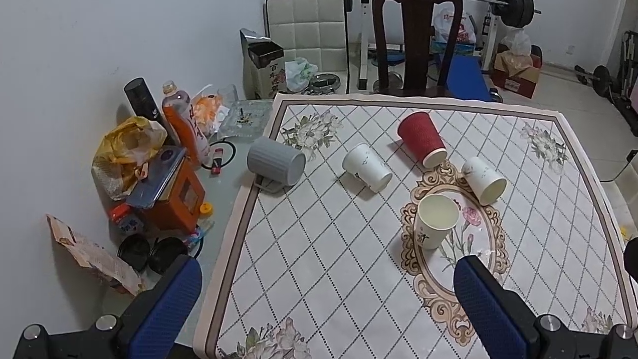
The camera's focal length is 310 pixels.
Query: If this photo were flipped horizontally, which side of the grey cup @ column 275, row 161 would the red cup @ column 420, row 138 appear on, right or left?
Result: left
Query: Which is safer from a crop that removes the top part of the photo, the grey cup @ column 275, row 161 or the cream paper cup @ column 435, row 221?
Result: the cream paper cup
Query: A lid slides in horizontally and hides the cream paper cup @ column 435, row 221 only after hiding the grey cup @ column 275, row 161. From which side of the image does it enter: left or right?
Result: left
Query: For a loop over y counting down from height-1 in top-left-origin pixel coordinates, which is reached first, the red cup @ column 420, row 138 or the cream paper cup @ column 435, row 221?
Result: the cream paper cup
Query: Which side of the red cup @ column 420, row 138 do I nudge, left or right, so it ends up farther from the middle of the image?
Result: left
